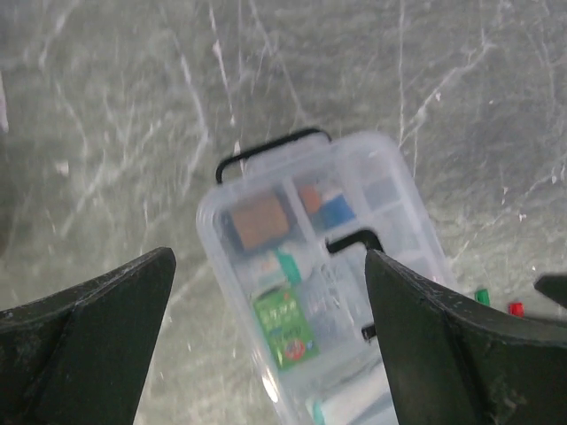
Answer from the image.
In a depth map from this camera where larger values mean farther, would the green packet seen at (288, 334) have a larger value than the black handle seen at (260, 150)?
A: yes B: no
Answer: B
Suppose the black handle and the green packet seen at (288, 334) traded spots. Would the black handle then be nearer the camera than the green packet seen at (288, 334)?
A: yes B: no
Answer: A
Trimming the image from the top edge downward, which of the black handle or the green packet seen at (288, 334) stays visible longer?
A: the black handle B: the green packet
Answer: B
